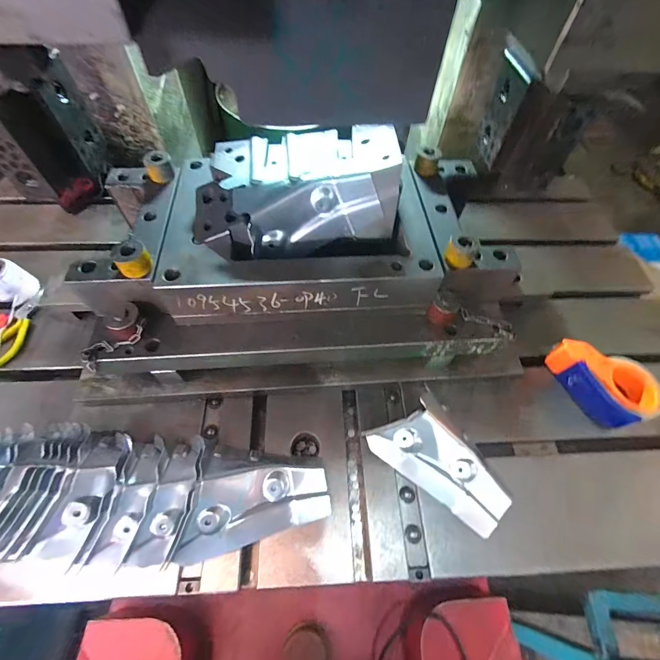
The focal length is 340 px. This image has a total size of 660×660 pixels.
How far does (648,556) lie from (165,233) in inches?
32.59

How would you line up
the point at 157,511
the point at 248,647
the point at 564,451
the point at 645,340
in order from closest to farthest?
the point at 157,511
the point at 248,647
the point at 564,451
the point at 645,340

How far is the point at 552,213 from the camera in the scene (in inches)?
33.30

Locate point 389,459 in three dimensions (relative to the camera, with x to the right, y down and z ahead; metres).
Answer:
(0.092, 0.200, 0.517)

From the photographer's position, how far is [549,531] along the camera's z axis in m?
0.463

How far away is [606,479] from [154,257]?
763mm

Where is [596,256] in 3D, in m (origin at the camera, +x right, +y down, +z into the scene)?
(0.611, -0.168, 0.769)

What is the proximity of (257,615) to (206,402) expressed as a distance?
12.56 inches

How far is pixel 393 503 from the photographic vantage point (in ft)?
1.600

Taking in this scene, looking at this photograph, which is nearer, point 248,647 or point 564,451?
point 248,647

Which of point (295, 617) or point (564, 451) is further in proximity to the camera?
point (564, 451)

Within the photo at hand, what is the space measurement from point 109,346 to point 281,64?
407mm

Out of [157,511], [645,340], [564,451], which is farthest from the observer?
[645,340]

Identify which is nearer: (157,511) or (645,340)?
(157,511)

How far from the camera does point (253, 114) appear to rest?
12.20 inches

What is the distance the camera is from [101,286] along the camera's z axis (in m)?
0.490

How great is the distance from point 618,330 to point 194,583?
0.853 m

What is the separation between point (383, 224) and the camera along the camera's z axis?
482mm

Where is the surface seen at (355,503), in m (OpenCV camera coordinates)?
(0.039, 0.270, 0.522)

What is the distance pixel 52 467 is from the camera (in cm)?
41.6

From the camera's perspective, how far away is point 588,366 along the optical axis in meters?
0.546

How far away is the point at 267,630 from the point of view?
0.484m

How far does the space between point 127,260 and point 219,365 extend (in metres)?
0.187
